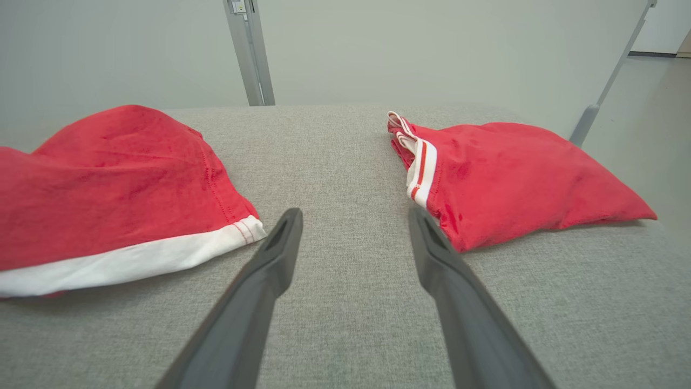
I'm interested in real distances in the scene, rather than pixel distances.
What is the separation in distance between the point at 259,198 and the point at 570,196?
0.874 ft

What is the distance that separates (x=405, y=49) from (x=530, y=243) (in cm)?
62.1

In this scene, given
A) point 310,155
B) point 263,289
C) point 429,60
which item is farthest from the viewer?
point 429,60

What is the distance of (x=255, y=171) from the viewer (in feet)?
0.88

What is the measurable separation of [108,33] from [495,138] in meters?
0.87

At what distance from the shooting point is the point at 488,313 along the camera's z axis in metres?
0.06

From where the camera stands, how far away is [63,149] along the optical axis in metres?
0.18

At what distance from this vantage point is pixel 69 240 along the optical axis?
155 mm

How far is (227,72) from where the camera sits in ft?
2.26

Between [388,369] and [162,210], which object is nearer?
[388,369]

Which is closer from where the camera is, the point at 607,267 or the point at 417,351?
the point at 417,351

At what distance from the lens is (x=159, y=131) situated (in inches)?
8.18

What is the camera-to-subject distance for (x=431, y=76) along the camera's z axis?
0.71 m

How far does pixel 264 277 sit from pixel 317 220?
146mm

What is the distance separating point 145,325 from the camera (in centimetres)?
16.1

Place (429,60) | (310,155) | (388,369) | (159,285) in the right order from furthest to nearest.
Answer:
(429,60), (310,155), (159,285), (388,369)

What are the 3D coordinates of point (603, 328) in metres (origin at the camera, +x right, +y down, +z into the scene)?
(0.163, 0.084, 0.161)

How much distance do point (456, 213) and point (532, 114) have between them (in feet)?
2.63

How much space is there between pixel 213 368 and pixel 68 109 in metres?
1.04

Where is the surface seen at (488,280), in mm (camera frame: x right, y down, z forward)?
(99, 59, 183)

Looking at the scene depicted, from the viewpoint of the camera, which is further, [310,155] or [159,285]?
[310,155]

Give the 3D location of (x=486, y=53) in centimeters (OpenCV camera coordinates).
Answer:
(36.4, -36.7, 67.5)

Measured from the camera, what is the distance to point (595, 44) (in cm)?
65.8
